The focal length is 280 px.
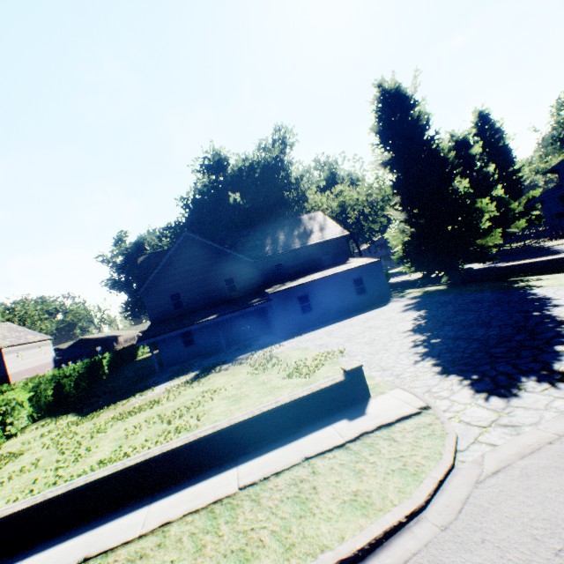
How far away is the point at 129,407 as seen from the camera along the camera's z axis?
14.3 m

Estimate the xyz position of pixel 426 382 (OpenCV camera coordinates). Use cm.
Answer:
(371, 258, 727)

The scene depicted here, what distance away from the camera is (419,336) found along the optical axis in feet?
37.1

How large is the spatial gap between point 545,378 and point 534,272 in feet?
45.4

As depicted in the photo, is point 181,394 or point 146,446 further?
point 181,394

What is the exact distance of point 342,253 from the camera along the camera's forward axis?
1149 inches

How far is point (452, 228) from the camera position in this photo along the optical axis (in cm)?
1977

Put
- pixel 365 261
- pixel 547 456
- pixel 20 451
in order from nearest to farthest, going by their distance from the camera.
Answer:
pixel 547 456
pixel 20 451
pixel 365 261

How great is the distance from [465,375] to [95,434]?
13.5 metres

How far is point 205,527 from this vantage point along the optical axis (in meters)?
4.52

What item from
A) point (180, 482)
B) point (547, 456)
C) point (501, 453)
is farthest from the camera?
point (180, 482)

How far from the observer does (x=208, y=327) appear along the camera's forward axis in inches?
1018

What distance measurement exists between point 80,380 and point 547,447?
102ft

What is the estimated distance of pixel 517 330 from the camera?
886 centimetres

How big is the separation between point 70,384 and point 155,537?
24.8 meters

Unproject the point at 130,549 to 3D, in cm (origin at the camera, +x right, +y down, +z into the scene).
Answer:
(-244, 432, 455)

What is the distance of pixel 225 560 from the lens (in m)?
3.83

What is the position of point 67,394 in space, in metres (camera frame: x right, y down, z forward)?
(-16.57, 8.68, 21.78)

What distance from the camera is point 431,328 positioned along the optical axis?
1188 centimetres

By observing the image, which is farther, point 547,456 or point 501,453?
point 501,453

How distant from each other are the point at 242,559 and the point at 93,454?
8374mm

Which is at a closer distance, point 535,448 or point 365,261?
point 535,448

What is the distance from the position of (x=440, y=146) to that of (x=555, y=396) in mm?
19362
